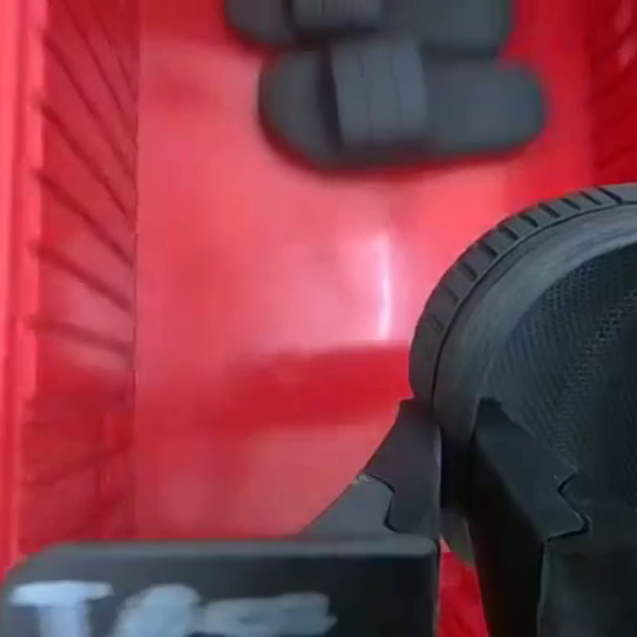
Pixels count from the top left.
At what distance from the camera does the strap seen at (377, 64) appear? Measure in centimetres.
The distance from the camera to the strap seen at (377, 64) is 43.2 centimeters.
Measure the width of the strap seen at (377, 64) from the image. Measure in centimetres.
The breadth of the strap seen at (377, 64) is about 6.7 centimeters.
